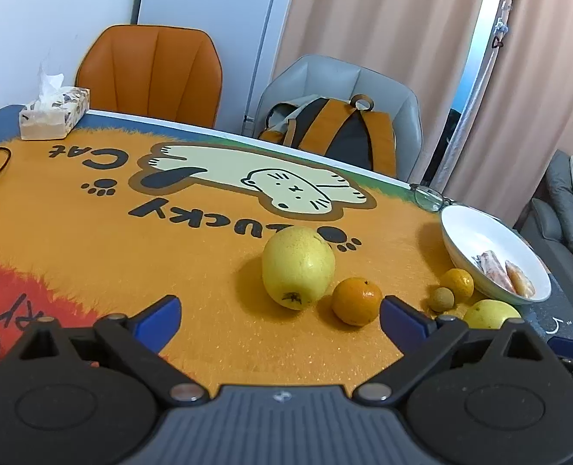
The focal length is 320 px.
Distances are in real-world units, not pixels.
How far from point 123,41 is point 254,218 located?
876 millimetres

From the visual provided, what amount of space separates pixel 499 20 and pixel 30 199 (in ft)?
6.335

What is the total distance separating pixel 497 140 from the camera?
4.852 ft

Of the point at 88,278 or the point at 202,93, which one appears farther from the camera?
the point at 202,93

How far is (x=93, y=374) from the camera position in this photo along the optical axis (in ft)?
0.191

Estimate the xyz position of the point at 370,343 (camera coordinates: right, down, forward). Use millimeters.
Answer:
(72, 95, 255)

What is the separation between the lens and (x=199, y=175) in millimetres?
405

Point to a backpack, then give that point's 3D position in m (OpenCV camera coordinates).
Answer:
(336, 130), at (0.126, -0.258, 0.772)

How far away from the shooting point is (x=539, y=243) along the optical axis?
155.4 centimetres

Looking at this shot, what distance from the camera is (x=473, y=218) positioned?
1.472ft

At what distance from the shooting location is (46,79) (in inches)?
14.21

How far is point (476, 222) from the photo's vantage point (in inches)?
17.63

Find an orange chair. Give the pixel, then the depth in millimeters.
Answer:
(151, 71), 882 millimeters

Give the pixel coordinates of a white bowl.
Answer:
(469, 233)

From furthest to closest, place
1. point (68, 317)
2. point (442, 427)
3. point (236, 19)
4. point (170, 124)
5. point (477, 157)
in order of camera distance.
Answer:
point (477, 157), point (236, 19), point (170, 124), point (68, 317), point (442, 427)

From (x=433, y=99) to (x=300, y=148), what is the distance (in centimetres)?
112.7

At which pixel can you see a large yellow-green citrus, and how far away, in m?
[491, 314], 0.237 m

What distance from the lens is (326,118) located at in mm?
780

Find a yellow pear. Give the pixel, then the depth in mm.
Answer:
(298, 268), 234 mm

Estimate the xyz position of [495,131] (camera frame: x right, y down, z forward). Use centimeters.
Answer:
(117.4, -55.6, 145.0)

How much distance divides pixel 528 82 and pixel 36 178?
2072mm

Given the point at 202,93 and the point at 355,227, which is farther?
the point at 202,93
